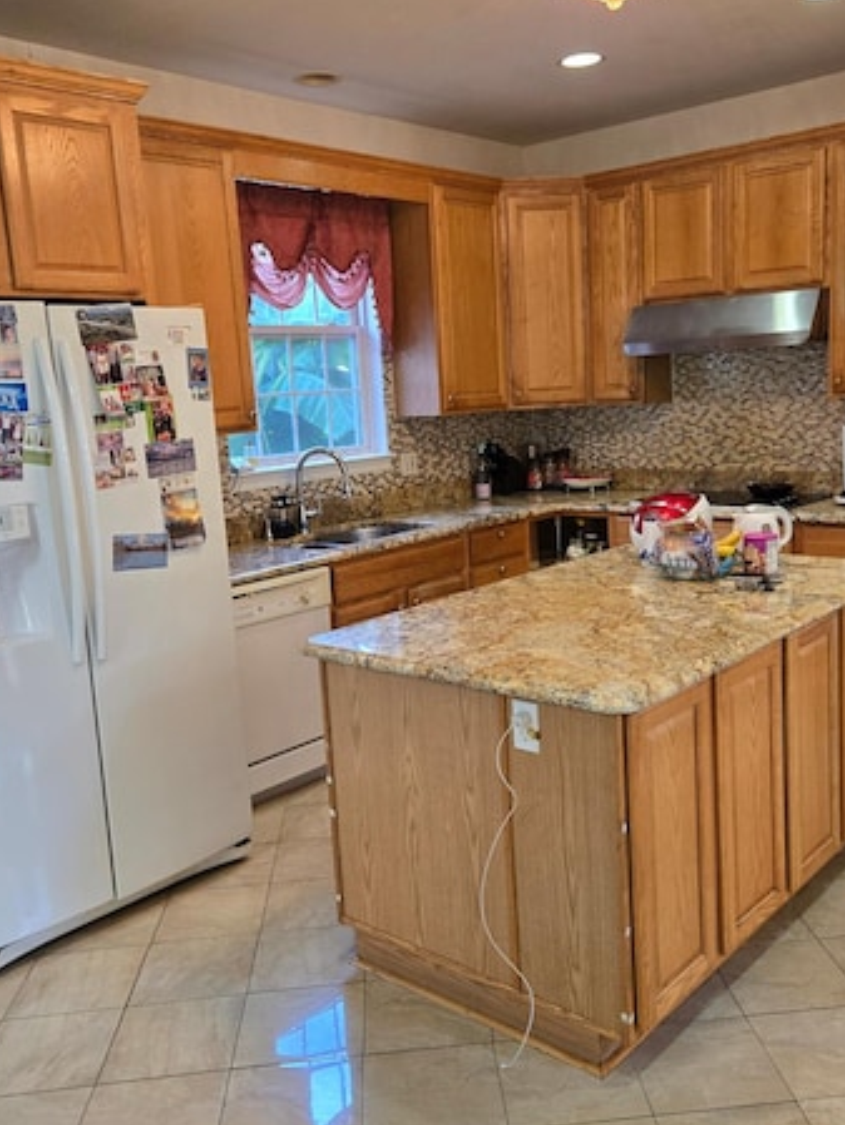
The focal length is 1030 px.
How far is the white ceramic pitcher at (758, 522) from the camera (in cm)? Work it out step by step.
Endpoints: (734, 514), (793, 531)
True span ≈ 17.1 cm
Apparent span = √((793 - 734)² + (531 - 514)²) = 61 px
Distance = focal length · true span / apparent span = 1030 · 17.1 / 61 = 288.7 cm
